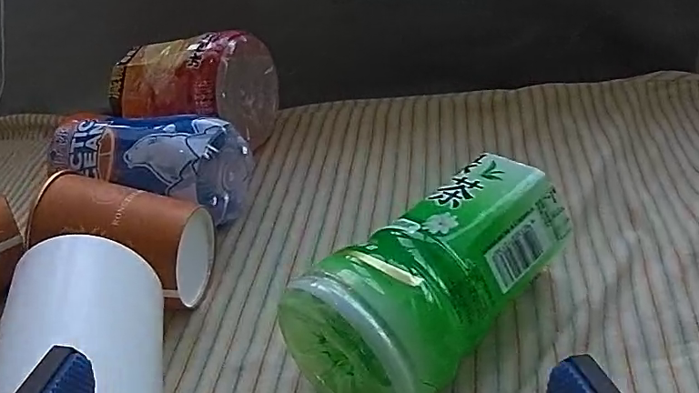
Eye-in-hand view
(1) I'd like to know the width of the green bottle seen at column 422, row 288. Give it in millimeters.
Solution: About 54 mm.
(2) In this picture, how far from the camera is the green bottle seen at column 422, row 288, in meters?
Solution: About 0.178 m.
